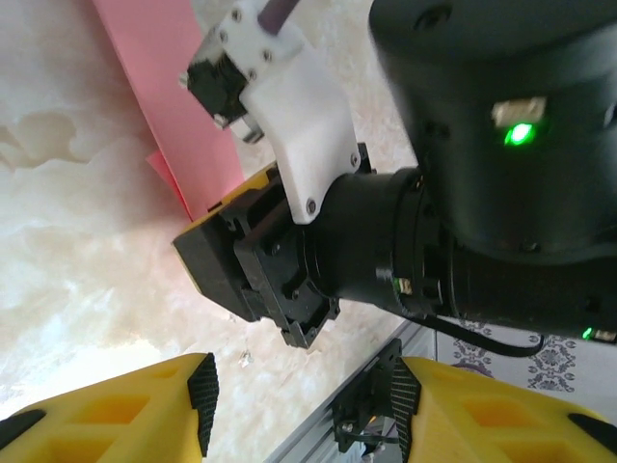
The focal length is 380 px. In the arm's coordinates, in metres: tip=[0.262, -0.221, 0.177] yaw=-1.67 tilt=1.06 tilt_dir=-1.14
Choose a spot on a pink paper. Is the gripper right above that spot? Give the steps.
Pink paper: pixel (155, 34)
Spot straight below the gripper: (23, 304)
Offset right in the image: about 0.068 m
Offset up in the image: about 0.163 m
Image right, in the arm's axes = (cos(yaw), sin(yaw)) = (cos(-1.67), sin(-1.67)) = (-0.099, -0.995)
Image up, in the arm's axes = (-sin(yaw), cos(yaw)) = (0.995, -0.099)
Move = offset right * image right + offset up * image up = 0.068 * (-0.099, -0.995) + 0.163 * (0.995, -0.099) = (0.155, -0.084) m
Goal = tip + move = (0.262, -0.221) + (0.155, -0.084) = (0.417, -0.305) m
Distance to move = sqrt(0.155^2 + (-0.084)^2) = 0.176 m
Lined up (within 0.02 m)? 0.176 >= 0.02, so no
